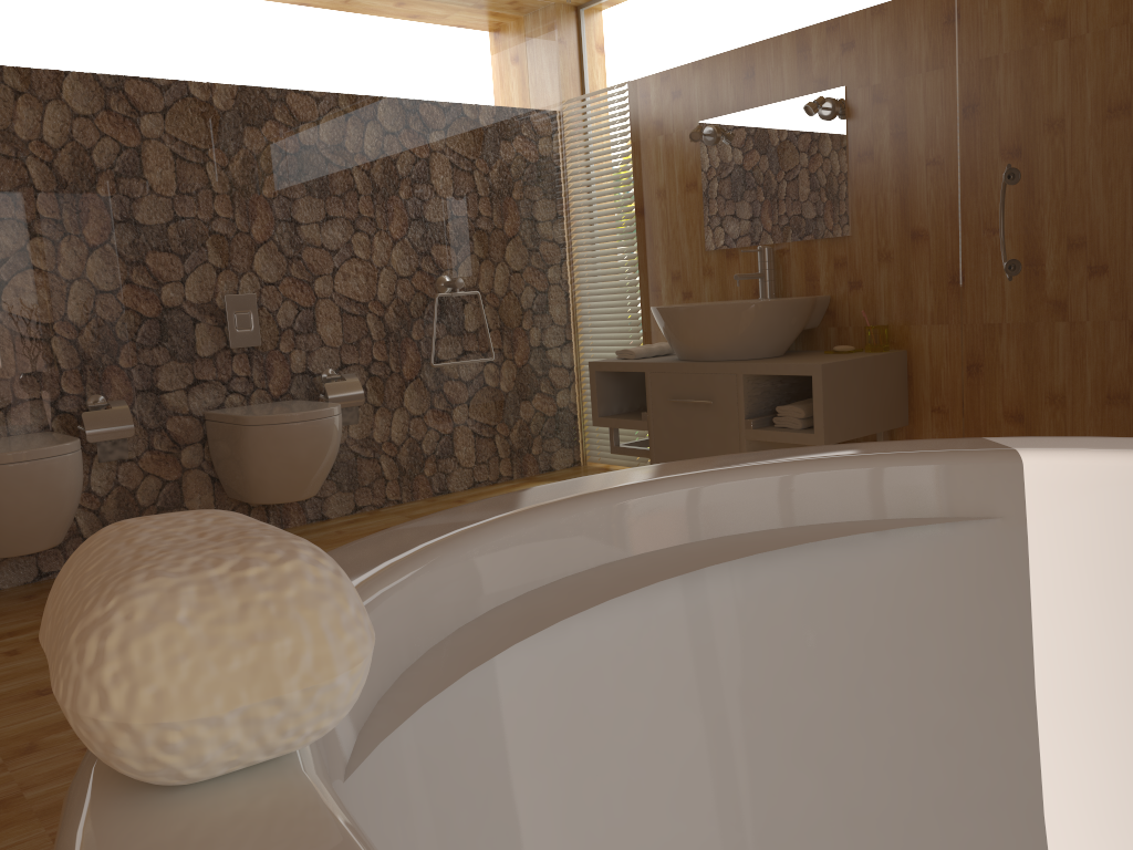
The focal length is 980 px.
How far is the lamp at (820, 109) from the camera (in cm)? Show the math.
Edges: (803, 107), (842, 112)
True size ≈ 13.9 cm
Size in the image = sqrt((842 - 803)^2 + (112 - 107)^2) = 39 px
Depth = focal length * true size / size in the image = 980 * 13.9 / 39 = 349.3 cm
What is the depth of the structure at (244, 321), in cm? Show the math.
Edges: (240, 294), (245, 347)
True size ≈ 20.4 cm
Size in the image = sqrt((245 - 240)^2 + (347 - 294)^2) = 53 px
Depth = focal length * true size / size in the image = 980 * 20.4 / 53 = 377.2 cm
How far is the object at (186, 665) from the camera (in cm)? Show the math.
Edges: (39, 642), (374, 642)
True size ≈ 12.8 cm
Size in the image = 374 - 39 = 335 px
Depth = focal length * true size / size in the image = 980 * 12.8 / 335 = 37.4 cm
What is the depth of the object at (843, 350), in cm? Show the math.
Edges: (831, 350), (857, 350)
True size ≈ 9.6 cm
Size in the image = 857 - 831 = 26 px
Depth = focal length * true size / size in the image = 980 * 9.6 / 26 = 361.8 cm
